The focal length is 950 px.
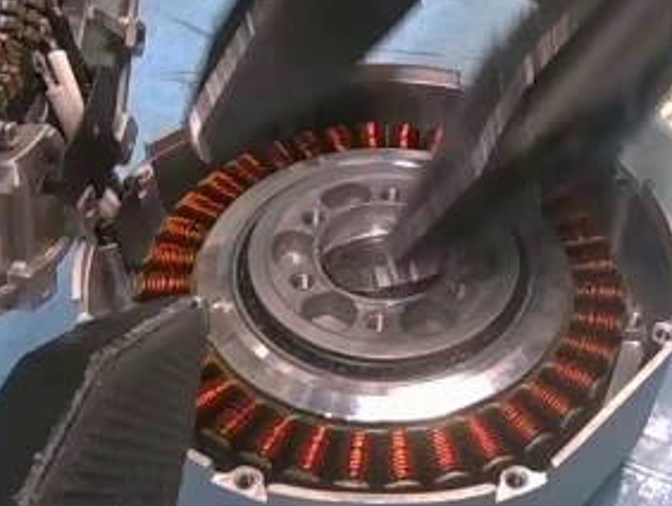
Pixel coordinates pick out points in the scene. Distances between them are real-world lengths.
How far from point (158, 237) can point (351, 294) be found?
3.3 centimetres

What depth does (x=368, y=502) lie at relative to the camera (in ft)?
0.392

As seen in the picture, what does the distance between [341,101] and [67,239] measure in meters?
0.056

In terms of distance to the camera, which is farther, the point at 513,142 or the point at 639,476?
the point at 639,476

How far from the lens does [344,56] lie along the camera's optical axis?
164mm

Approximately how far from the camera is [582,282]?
14.9 centimetres

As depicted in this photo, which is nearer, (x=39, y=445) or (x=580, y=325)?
(x=39, y=445)

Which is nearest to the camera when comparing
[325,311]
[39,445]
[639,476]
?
[39,445]

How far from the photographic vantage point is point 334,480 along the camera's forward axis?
4.99 inches

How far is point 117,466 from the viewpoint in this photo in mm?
81

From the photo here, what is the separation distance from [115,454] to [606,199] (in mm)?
101

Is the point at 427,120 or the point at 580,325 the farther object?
the point at 427,120

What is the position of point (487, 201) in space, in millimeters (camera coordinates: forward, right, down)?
(132, 21, -7)

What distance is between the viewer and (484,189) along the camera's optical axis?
13.0 centimetres

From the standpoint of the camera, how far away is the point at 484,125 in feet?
0.427

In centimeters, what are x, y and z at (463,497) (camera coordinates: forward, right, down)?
(11.9, 1.6, 3.1)

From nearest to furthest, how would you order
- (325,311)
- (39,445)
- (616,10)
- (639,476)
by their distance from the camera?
(39,445), (616,10), (325,311), (639,476)

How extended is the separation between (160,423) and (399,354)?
5.4cm

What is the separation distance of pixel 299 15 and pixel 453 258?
4.7 centimetres

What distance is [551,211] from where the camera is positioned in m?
0.157

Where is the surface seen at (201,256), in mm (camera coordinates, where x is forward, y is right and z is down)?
(152, -21, 1)

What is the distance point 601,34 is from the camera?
125 mm
